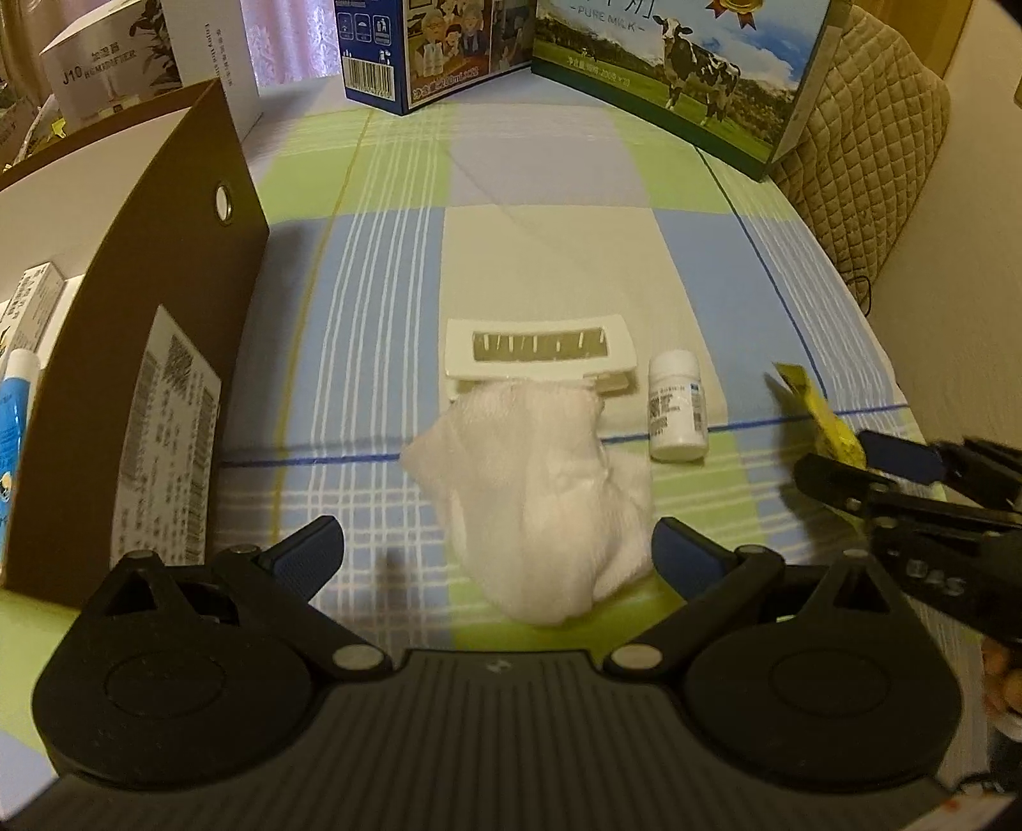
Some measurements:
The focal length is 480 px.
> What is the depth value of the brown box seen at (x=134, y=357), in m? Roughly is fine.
approx. 0.13 meters
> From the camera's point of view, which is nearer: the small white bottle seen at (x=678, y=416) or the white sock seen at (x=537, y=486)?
the white sock
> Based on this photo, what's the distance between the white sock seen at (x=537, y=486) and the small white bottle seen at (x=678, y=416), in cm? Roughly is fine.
approx. 8 centimeters
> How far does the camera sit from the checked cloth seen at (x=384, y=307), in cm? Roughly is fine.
approx. 25 centimeters
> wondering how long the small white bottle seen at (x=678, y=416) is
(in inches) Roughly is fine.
approx. 2 inches
